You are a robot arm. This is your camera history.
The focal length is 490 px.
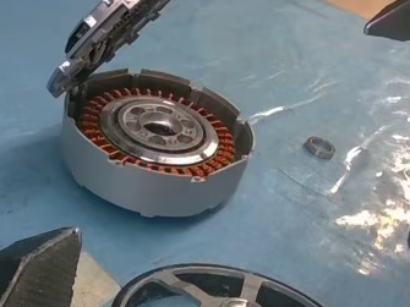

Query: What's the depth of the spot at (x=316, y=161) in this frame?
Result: 0.312 meters from the camera.
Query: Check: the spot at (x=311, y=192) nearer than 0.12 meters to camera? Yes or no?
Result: no
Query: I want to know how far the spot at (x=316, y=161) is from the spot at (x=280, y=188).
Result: ~0.048 meters
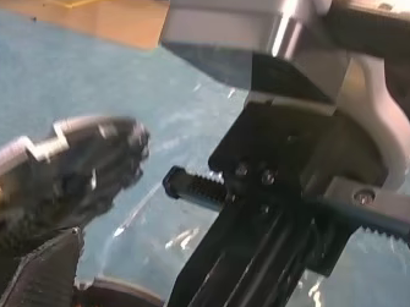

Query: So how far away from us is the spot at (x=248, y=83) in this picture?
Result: 0.149 meters from the camera.
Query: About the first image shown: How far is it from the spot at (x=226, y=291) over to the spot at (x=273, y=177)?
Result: My estimate is 0.106 meters.
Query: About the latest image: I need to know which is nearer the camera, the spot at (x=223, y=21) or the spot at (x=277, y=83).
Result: The spot at (x=223, y=21) is closer.
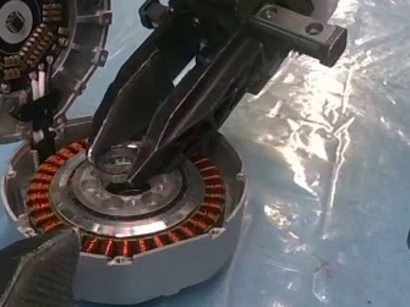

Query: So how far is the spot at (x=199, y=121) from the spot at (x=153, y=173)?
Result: They're about 0.026 meters apart.
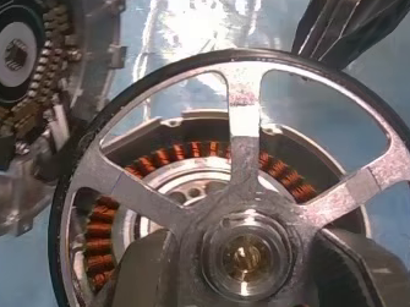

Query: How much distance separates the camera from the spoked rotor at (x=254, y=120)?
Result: I'd estimate 0.095 meters.
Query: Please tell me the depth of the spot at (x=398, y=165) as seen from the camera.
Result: Somewhere near 0.095 meters.
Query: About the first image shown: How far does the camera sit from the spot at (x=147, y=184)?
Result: Close to 0.208 meters.
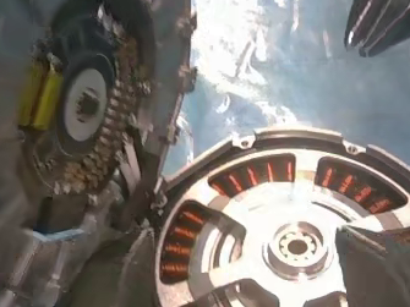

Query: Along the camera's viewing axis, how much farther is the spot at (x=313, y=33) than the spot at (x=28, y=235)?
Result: 0.153 meters more distance.
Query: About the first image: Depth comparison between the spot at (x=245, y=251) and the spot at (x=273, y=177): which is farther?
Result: Farther: the spot at (x=273, y=177)
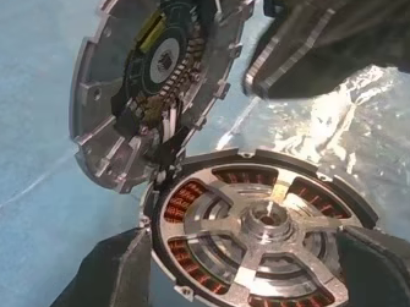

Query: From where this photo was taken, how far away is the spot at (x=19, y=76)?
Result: It's 0.304 meters away.
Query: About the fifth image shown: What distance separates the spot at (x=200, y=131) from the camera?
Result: Roughly 0.204 meters from the viewpoint.
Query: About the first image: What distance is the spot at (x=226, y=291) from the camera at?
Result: Maybe 0.189 meters.
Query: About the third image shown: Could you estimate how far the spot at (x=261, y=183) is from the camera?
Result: Roughly 0.239 meters from the viewpoint.
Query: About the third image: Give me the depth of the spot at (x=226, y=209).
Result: Estimated at 0.185 meters.
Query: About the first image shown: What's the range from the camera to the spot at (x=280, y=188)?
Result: The depth is 0.275 meters.
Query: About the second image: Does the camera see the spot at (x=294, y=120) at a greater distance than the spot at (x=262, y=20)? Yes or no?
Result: yes
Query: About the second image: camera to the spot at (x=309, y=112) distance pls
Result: The spot at (x=309, y=112) sits about 0.153 meters away.
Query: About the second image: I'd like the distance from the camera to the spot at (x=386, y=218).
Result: Close to 0.133 meters.
